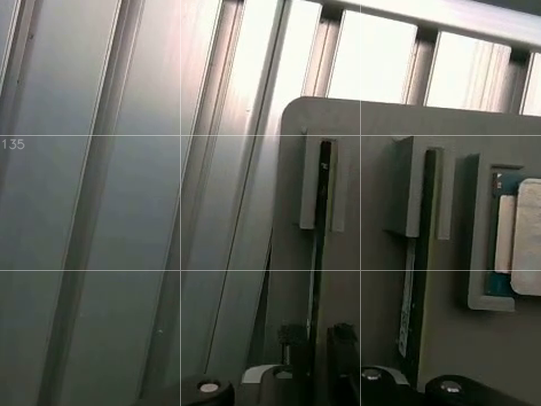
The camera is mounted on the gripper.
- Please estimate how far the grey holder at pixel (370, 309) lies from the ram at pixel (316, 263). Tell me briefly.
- Somewhere around 33 mm.
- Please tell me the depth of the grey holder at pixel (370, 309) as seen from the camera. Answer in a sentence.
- It's about 174 mm away.
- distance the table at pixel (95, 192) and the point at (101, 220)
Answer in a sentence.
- It comes to 12 mm.
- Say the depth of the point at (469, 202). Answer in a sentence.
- It's 166 mm away.
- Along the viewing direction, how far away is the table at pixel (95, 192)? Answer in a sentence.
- Its depth is about 186 mm.
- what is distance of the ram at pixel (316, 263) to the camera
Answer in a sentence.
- Its depth is about 159 mm.
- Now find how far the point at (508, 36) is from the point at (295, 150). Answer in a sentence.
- They're about 100 mm apart.
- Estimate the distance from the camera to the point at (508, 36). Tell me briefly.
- Roughly 177 mm from the viewpoint.
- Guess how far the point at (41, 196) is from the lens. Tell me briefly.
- About 187 mm from the camera.
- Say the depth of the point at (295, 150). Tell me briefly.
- Close to 174 mm.
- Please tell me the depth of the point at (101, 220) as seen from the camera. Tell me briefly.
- About 186 mm.
